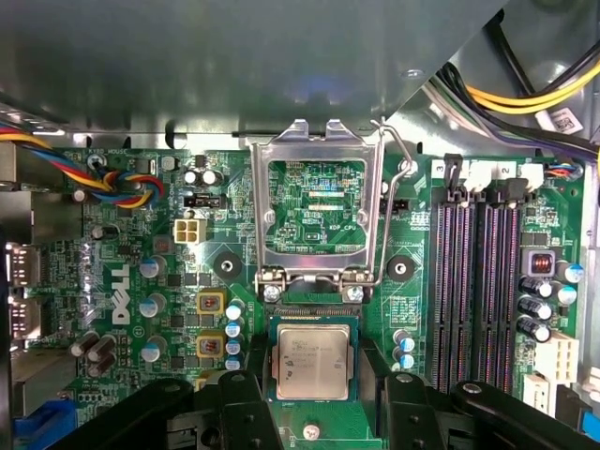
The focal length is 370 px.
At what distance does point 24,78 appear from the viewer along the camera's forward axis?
98mm

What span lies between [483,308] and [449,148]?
0.236 feet

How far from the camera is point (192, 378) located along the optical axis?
0.533ft

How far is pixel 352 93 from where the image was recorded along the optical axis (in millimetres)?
108

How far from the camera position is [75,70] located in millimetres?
92

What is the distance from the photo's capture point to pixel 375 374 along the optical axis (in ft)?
0.390

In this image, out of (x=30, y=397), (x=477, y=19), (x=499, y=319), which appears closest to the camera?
(x=477, y=19)

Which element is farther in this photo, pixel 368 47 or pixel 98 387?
pixel 98 387

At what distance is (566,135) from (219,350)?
0.551ft

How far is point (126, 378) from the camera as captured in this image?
163mm

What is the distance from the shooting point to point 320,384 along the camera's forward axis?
0.154 m

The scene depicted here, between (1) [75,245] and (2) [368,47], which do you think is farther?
(1) [75,245]

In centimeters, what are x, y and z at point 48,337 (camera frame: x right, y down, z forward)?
(-10.9, 4.6, 16.1)

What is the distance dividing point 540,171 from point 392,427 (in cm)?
11.5

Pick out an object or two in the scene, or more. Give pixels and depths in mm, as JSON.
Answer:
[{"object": "cpu", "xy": [312, 361], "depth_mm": 153}]

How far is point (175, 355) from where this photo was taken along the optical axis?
0.533 ft

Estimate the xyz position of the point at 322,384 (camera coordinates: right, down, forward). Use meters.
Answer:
(0.010, 0.064, 0.154)

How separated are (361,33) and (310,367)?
12.6cm
